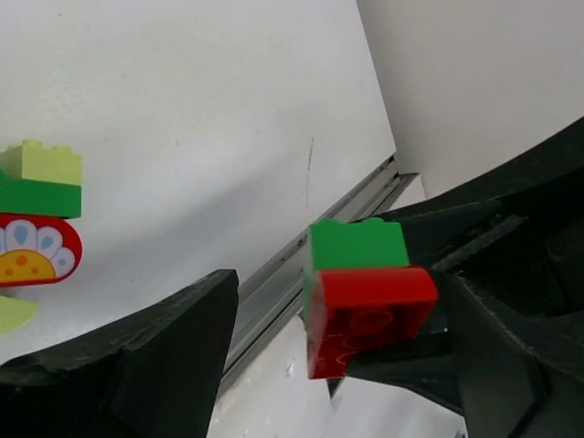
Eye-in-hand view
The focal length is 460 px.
Does moving the gripper forward 7 inches result in the fingertips passing the small green lego located at [17, 196]?
1: No
2: Yes
-> 2
Is 6 inches forward too short, in the sense that the gripper's fingertips would stop short of the yellow-green lego located at [28, 161]?
1: Yes
2: No
-> 2
Based on the image, should the gripper go left or right to approach the yellow-green lego located at [28, 161]?
1: left
2: right
-> 1
With the gripper held still, toward which side of the image should the small green lego located at [17, 196] be moved to come in line with it?
1: right
2: left
-> 1
